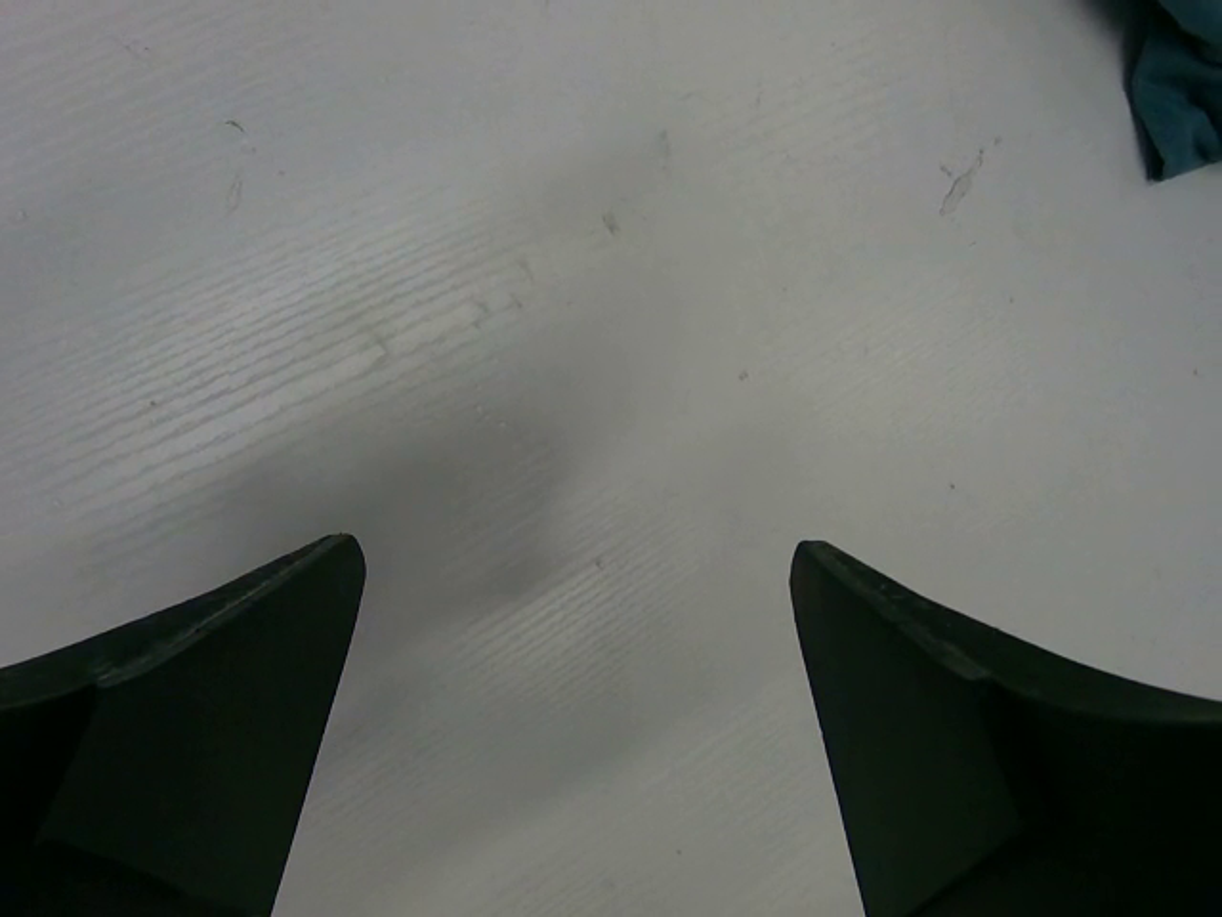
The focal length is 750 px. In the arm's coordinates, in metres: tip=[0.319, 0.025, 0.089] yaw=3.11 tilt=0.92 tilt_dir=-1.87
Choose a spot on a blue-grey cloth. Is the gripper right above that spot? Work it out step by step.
Blue-grey cloth: pixel (1177, 67)
Spot straight below the gripper: (506, 526)
Gap right in the picture ≈ 0.244 m
Gap up in the picture ≈ 0.164 m
Picture right, in the arm's axes = (cos(yaw), sin(yaw)) = (cos(3.11), sin(3.11)) = (-1.000, 0.032)
Picture up, in the arm's axes = (-sin(yaw), cos(yaw)) = (-0.032, -1.000)
Move = gap right × picture right + gap up × picture up = 0.244 × (-1.000, 0.032) + 0.164 × (-0.032, -1.000) = (-0.249, -0.156) m
Goal = tip + move = (0.319, 0.025) + (-0.249, -0.156) = (0.070, -0.131) m
Distance to move = √((-0.249)² + (-0.156)²) = 0.294 m
Lined up (within 0.02 m)? 0.294 ≥ 0.02, so no
